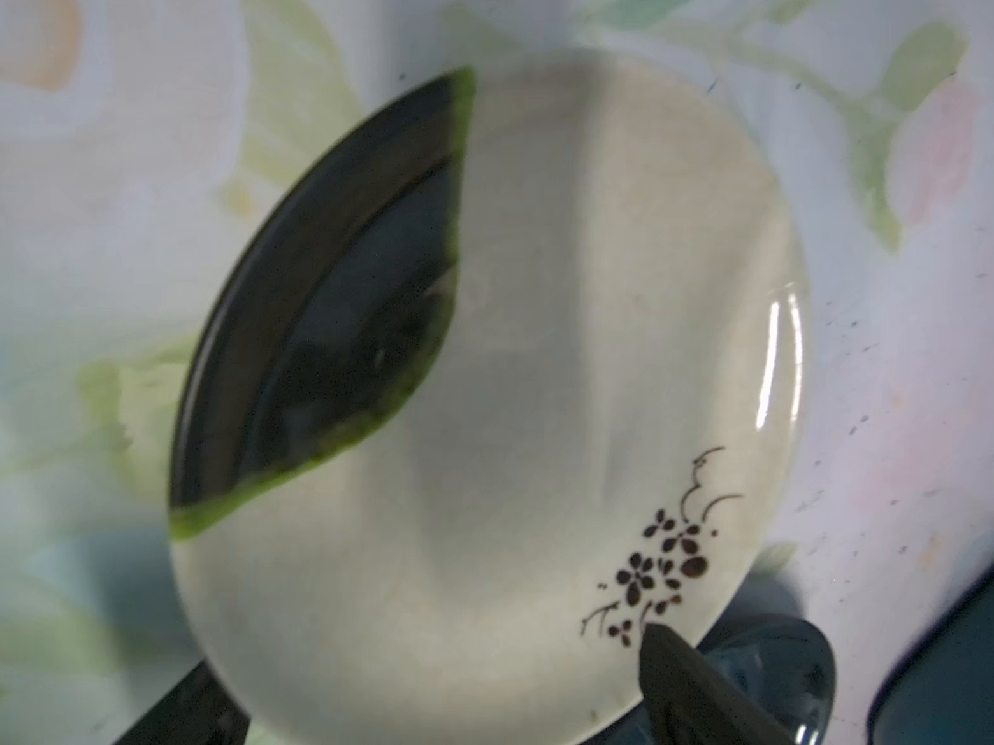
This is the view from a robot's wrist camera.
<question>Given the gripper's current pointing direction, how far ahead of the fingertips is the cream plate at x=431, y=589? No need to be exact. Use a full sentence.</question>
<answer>Depth-wise, along the approach, the cream plate at x=431, y=589 lies in front of the fingers by 0.01 m.</answer>
